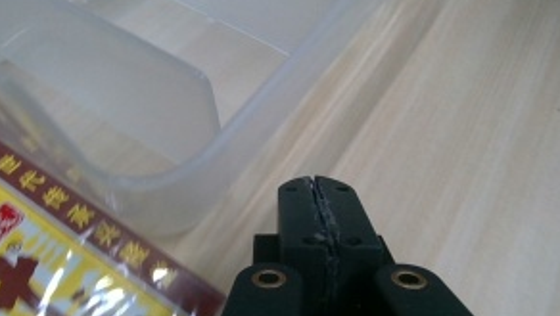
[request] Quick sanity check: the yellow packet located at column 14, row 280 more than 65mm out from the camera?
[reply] yes
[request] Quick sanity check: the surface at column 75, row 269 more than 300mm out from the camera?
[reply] no
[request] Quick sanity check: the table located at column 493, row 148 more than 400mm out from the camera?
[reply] no
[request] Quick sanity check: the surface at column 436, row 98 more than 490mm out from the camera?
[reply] no
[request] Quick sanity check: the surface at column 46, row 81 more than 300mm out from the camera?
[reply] no
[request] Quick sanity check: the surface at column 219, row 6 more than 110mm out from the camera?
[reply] yes
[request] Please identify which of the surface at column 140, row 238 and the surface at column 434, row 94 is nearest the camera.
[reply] the surface at column 140, row 238
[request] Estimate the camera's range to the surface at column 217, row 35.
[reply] about 211mm
